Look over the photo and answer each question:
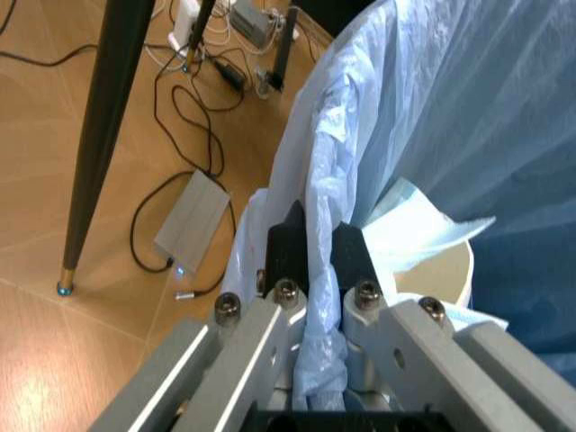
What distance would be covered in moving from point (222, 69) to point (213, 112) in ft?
0.653

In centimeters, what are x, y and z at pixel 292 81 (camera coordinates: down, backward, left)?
(-54.3, -154.5, -3.4)

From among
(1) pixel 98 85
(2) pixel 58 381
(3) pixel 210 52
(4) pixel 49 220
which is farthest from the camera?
(3) pixel 210 52

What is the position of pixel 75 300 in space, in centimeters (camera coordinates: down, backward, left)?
(14.6, -69.0, 50.4)

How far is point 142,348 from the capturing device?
72.2cm

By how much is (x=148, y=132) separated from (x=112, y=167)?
158 millimetres

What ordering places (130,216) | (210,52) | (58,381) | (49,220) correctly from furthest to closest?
(210,52), (130,216), (49,220), (58,381)

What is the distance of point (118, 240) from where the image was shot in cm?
79.1

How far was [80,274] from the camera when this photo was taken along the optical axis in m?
0.717

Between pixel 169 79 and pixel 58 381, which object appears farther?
pixel 169 79

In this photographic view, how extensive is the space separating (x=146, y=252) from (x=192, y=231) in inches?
5.16

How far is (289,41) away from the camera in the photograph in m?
1.398

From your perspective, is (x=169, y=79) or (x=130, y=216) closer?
(x=130, y=216)

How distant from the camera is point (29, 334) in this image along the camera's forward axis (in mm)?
627

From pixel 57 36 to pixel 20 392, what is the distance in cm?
81.9

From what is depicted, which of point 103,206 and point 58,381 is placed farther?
point 103,206

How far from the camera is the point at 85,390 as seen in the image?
0.637 m

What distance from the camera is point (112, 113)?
0.409 metres

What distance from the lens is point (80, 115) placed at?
0.875 metres

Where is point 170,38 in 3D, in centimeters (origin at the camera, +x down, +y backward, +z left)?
(-54.5, -117.1, 46.9)

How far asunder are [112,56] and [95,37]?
866 millimetres

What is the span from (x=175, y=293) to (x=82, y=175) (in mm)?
406

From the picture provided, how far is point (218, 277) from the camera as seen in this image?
89.5cm
